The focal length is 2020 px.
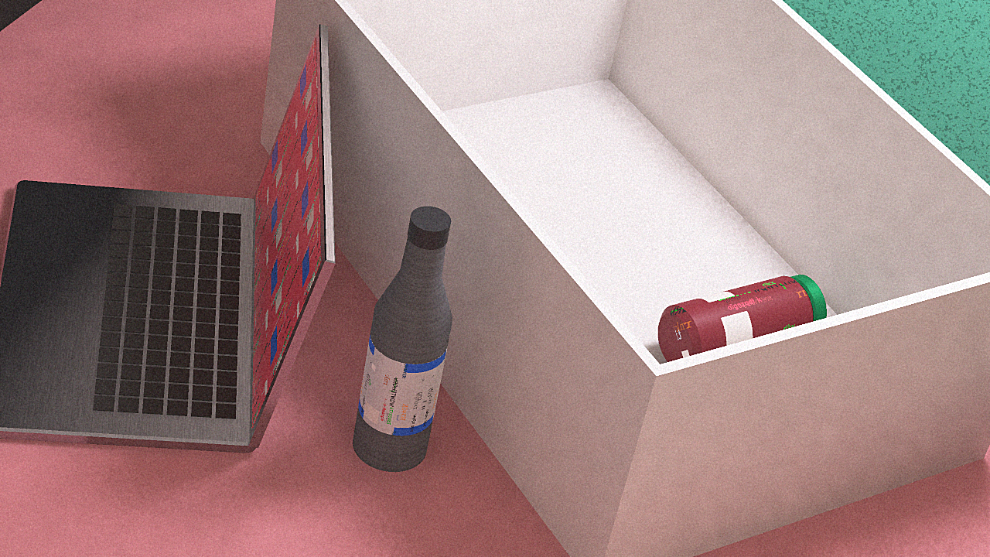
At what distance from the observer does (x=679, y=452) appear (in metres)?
1.471

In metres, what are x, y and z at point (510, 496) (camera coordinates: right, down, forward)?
(0.013, 0.172, 1.594)

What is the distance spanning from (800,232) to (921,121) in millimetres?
586

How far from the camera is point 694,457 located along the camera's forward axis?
1485mm

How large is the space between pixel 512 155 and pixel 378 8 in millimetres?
200

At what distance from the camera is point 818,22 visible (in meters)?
2.368

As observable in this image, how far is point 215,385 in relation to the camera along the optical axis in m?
1.619

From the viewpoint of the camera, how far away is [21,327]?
1634 millimetres

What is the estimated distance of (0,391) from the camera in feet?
5.164

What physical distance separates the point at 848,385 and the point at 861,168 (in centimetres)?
29.8

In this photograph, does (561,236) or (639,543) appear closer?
(639,543)

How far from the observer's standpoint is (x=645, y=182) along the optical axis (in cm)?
195.1

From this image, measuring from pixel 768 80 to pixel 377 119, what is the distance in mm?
392

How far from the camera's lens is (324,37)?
1692mm

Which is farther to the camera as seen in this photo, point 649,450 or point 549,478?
point 549,478

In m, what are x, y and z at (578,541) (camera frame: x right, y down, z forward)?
(0.064, 0.201, 1.537)

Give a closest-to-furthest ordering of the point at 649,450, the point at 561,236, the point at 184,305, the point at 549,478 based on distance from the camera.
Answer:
the point at 649,450 < the point at 549,478 < the point at 184,305 < the point at 561,236
